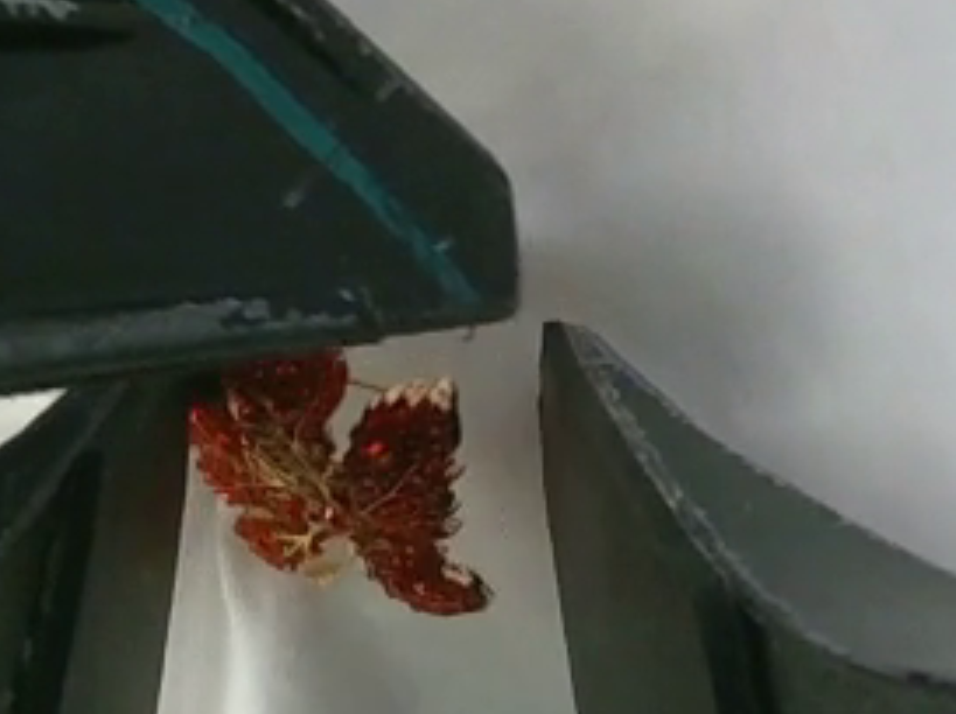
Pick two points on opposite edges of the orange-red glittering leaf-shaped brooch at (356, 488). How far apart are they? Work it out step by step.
True size ≈ 2.5 cm
Opposite edges: (237, 508), (461, 471)
Size in the image = √((461 − 237)² + (508 − 471)²) = 227 px
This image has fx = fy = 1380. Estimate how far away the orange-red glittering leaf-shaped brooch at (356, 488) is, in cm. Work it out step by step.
Distance from the camera = focal length × true size / size in the image = 1380 × 2.5 / 227 = 15.2 cm
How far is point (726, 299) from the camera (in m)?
0.15
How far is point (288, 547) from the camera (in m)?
0.15
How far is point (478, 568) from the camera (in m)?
0.15
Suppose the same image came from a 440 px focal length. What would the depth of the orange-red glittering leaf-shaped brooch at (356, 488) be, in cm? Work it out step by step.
Distance from the camera = focal length × true size / size in the image = 440 × 2.5 / 227 = 4.8 cm
